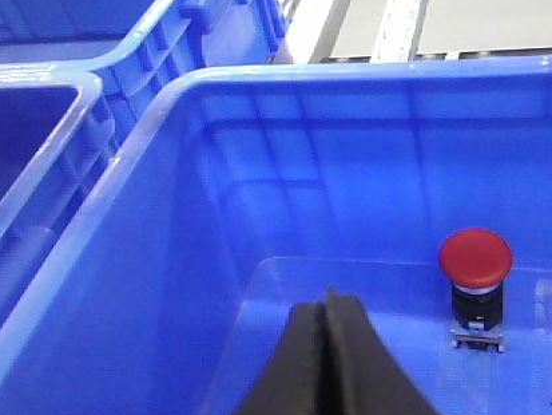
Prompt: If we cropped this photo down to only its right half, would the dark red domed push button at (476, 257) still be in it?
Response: Yes.

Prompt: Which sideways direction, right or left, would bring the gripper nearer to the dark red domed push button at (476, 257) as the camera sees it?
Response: Right.

